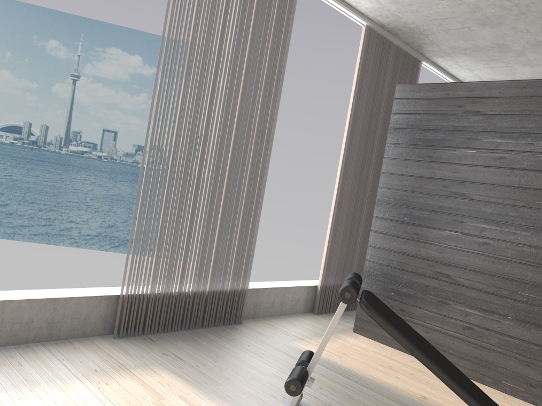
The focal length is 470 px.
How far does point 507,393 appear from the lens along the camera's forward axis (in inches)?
126

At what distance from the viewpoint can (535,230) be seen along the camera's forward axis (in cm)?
317

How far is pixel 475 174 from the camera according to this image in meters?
3.48

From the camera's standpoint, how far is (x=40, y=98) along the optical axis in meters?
29.7

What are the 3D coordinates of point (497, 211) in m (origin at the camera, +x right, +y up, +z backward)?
(1.60, -0.06, -3.35)

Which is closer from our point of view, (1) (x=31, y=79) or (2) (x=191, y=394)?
(2) (x=191, y=394)

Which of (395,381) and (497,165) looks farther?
(497,165)

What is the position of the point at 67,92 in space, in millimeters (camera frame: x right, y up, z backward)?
(-12960, 7014, -30085)

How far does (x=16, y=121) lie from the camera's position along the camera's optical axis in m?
29.5

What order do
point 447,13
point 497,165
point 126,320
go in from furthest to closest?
1. point 447,13
2. point 497,165
3. point 126,320

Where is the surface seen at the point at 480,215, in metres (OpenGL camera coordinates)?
(1.51, -0.09, -3.43)

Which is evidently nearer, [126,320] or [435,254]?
[126,320]

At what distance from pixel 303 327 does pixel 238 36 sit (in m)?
2.36

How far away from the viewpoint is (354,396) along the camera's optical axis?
2.74 metres

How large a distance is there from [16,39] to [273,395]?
32748 mm

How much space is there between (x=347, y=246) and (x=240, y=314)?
138 cm

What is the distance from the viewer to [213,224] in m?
3.42

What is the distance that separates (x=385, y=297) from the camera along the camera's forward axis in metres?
3.89

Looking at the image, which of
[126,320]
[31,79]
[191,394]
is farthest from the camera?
[31,79]

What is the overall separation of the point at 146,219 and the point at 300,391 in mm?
1515

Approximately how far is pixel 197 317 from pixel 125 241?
29761mm

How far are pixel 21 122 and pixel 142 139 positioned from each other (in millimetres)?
7352

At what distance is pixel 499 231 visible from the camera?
333cm
